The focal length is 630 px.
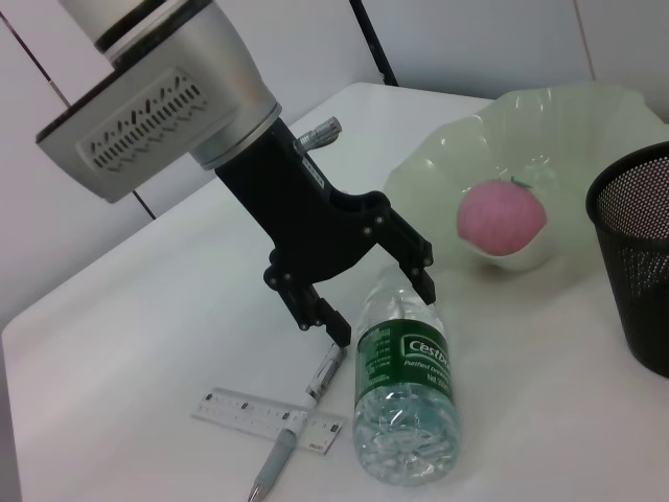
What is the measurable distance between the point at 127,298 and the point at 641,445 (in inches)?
21.85

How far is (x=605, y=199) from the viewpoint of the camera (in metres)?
0.345

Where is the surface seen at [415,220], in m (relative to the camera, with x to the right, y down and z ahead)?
(0.060, -0.026, 0.509)

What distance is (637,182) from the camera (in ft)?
1.151

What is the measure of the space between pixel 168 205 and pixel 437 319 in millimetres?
578

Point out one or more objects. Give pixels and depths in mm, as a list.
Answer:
- pale green fruit plate (585, 116): 518 mm
- peach (502, 217): 440 mm

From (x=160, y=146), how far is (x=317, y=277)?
128 mm

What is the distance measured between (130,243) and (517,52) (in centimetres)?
52.8

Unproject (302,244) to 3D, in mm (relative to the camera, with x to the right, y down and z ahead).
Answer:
(-23, -5, 367)

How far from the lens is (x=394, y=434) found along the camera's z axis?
335mm

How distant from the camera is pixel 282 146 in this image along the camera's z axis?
1.081 ft

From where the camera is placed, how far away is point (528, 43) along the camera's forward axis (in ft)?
2.066

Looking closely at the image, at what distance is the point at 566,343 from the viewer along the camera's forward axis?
398mm

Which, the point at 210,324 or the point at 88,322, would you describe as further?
the point at 88,322

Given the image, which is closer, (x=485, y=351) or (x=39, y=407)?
(x=485, y=351)

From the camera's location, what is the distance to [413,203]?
524 mm

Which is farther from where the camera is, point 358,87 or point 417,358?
point 358,87

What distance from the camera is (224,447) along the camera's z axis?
0.460 metres
